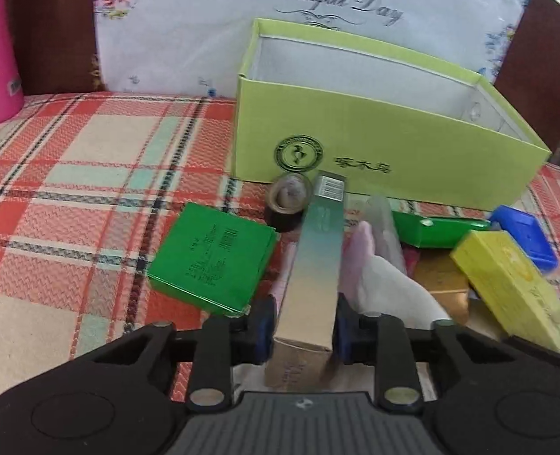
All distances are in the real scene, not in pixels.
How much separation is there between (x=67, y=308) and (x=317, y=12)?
33.9cm

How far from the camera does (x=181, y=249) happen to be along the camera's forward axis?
192mm

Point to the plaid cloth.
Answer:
[86, 169]

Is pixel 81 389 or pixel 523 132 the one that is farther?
pixel 523 132

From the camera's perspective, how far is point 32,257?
183 millimetres

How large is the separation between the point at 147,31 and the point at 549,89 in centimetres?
53.6

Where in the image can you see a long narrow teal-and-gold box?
(314, 266)

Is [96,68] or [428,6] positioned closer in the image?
[428,6]

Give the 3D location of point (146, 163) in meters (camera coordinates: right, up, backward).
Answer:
(-0.112, 0.053, -0.256)

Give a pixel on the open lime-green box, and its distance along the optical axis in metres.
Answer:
(379, 151), 0.232 metres

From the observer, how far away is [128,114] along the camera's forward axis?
0.985 ft

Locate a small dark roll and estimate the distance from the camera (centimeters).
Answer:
(288, 204), 22.7 centimeters

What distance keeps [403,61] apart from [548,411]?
0.37m

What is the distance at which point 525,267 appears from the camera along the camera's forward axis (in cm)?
14.4

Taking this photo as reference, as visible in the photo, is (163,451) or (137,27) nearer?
(163,451)

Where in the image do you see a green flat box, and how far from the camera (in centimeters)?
(214,257), 19.2 centimeters

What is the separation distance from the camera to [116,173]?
0.24m

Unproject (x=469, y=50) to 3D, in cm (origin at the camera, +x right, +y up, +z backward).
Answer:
(22.2, 21.2, -30.4)

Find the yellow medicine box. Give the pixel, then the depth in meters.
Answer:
[512, 284], 0.132 meters

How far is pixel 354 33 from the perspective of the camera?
0.992 feet

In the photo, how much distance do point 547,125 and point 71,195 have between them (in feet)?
2.02

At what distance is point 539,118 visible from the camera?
14.40 inches

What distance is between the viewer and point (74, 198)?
222mm
